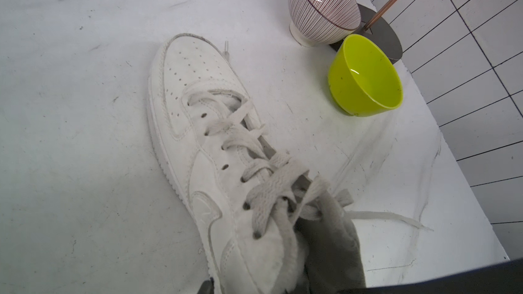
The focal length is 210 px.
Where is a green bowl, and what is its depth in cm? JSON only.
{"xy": [378, 87], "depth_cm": 31.9}
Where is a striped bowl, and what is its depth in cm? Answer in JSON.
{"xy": [325, 25], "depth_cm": 26.7}
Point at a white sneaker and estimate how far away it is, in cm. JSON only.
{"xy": [230, 184], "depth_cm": 10.1}
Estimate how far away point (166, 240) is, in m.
0.161
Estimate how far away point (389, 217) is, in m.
0.279
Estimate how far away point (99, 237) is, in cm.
14.5
